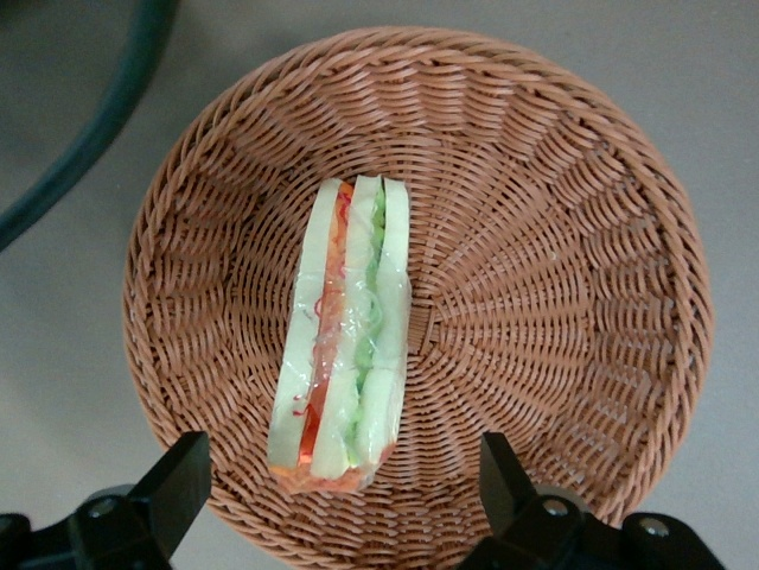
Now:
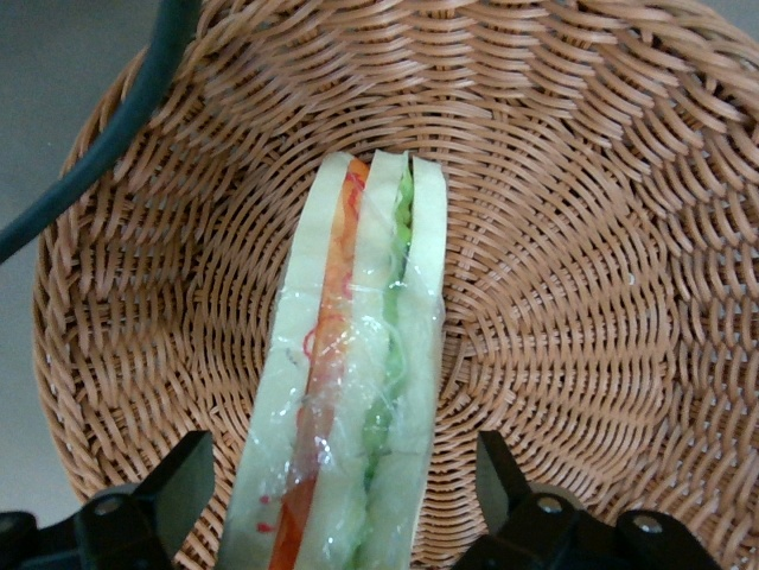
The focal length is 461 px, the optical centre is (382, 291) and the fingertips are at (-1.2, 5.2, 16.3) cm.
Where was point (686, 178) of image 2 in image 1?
[579, 180]
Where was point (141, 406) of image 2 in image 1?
[198, 375]
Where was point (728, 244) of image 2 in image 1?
[613, 225]
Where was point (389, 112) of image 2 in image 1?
[367, 146]
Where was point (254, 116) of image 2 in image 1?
[270, 157]
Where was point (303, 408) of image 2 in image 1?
[317, 344]
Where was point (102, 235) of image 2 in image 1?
[168, 249]
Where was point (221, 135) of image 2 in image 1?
[247, 172]
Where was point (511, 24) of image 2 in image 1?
[443, 84]
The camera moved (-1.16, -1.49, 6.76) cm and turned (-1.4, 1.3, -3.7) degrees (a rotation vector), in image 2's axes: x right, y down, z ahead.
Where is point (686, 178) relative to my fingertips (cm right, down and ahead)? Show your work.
In image 1: (579, 180)
Lens distortion: small
Corrected for the turn = (579, 180) rotated by (1.4, -1.3, 3.7) degrees = (575, 182)
Disparity in x = 575 - 686 = -111 px
Pixels from centre = 575 - 382 = 193 px
Depth = (focal length · move right - pixels from centre · move ahead) / disparity = (461 · (-1.16) - 193 · 6.76) / (-111) = (-534.76 - 1304.68) / (-111) = -1839.44 / (-111) = 16.6 cm
Right of the camera = (x - centre x) · depth / focal length = (686 - 382) · 16.6 / 461 = 10.9 cm
Down from the camera = (y - centre y) · depth / focal length = (178 - 291) · 16.6 / 461 = -4.1 cm
Offset = (right, down, depth) - fingertips = (10.9, -4.1, 16.6) - (-1.2, 5.2, 16.3) = (12.1, -9.3, 0.3) cm
If I closed now, would that point be between the fingertips? no
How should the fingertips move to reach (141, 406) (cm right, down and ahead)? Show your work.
In image 1: (198, 375)
Lens distortion: small
Corrected for the turn = (198, 375) rotated by (1.4, -1.3, 3.7) degrees = (182, 352)
Disparity in y = 352 - 406 = -54 px
Pixels from centre = 352 - 291 = 61 px
Depth = (focal length · move down - pixels from centre · move ahead) / disparity = (461 · (-1.49) - 61 · 6.76) / (-54) = (-686.89 - 412.36) / (-54) = -1099.25 / (-54) = 20.4 cm
Right of the camera = (x - centre x) · depth / focal length = (141 - 382) · 20.4 / 461 = -10.7 cm
Down from the camera = (y - centre y) · depth / focal length = (406 - 291) · 20.4 / 461 = 5.1 cm
Offset = (right, down, depth) - fingertips = (-10.7, 5.1, 20.4) - (-1.2, 5.2, 16.3) = (-9.5, -0.1, 4.1) cm
If I closed now, would that point be between the fingertips? no
